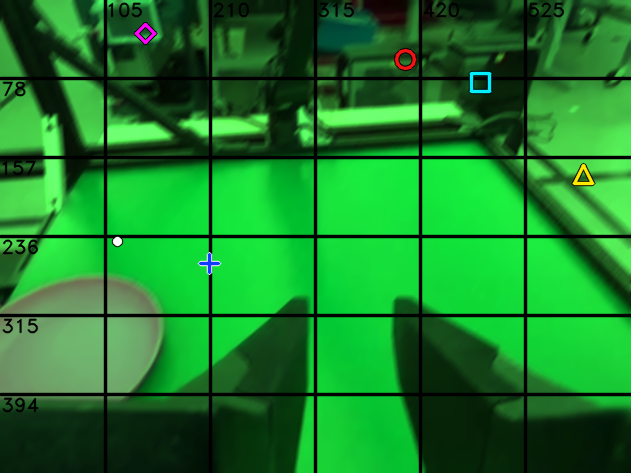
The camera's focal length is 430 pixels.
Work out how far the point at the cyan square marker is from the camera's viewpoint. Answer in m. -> 2.47 m
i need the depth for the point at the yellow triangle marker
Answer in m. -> 2.37 m
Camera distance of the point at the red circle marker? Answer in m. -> 2.39 m
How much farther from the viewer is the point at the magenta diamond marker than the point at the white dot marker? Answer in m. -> 1.77 m
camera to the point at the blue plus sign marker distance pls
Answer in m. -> 0.55 m
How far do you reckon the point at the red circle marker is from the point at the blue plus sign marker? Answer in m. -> 2.20 m
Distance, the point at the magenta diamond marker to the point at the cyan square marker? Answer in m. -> 1.92 m
